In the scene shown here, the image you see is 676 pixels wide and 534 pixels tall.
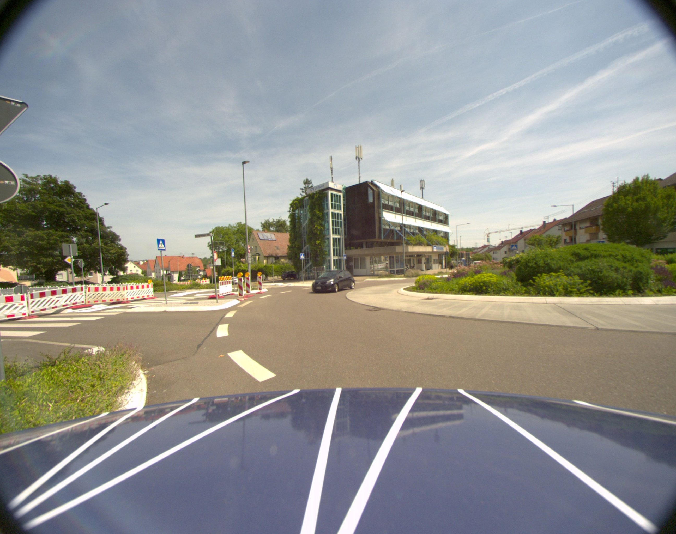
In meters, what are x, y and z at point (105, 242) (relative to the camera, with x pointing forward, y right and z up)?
(29.19, -28.73, 3.35)

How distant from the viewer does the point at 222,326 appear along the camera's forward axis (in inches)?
291

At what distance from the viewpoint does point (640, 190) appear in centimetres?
2466

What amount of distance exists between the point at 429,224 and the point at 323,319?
43.4 m

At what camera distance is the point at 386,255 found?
103 ft

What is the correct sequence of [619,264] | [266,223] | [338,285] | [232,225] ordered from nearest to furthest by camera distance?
[619,264], [338,285], [232,225], [266,223]

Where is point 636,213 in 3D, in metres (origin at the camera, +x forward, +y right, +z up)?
(23.84, 29.82, 5.68)

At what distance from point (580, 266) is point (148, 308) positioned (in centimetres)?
1803

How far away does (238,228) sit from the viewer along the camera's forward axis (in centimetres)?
6462

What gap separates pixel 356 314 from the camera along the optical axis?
822 cm

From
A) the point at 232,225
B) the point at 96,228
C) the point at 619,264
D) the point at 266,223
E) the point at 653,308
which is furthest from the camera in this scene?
the point at 266,223

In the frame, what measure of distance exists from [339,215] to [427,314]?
2899cm

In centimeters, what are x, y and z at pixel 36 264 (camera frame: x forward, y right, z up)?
(2445, -3121, 57)

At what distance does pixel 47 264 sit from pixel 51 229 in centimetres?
517

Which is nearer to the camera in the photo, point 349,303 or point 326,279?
point 349,303

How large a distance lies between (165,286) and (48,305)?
6.32 meters

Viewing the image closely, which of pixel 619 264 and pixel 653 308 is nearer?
pixel 653 308

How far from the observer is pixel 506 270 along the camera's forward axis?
10718 millimetres

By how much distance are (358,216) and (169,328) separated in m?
30.4

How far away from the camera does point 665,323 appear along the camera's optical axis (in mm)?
5217

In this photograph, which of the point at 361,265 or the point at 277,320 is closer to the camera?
the point at 277,320

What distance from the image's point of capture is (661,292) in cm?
729

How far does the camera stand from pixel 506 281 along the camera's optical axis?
31.1 feet
